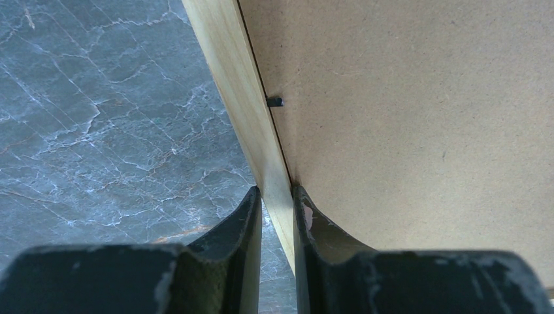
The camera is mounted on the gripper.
Along the viewing direction, how far away is pixel (x=217, y=155)? 5.7 inches
How far apart, point to point, are pixel (x=85, y=125) and pixel (x=523, y=64)? 7.5 inches
Distance of pixel (x=204, y=223) from the lens? 7.2 inches
Depth estimate for pixel (x=85, y=125), please. 5.2 inches
Is distance camera to pixel (x=353, y=61) smaller than 7.6 inches? yes
how far between pixel (x=290, y=88) and pixel (x=44, y=109) 4.4 inches
